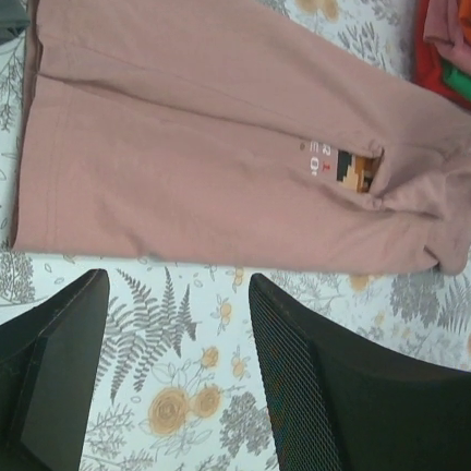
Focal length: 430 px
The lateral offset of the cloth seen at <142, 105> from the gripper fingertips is 0.03 meters left.
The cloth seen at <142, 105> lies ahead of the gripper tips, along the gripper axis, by 0.20 meters.
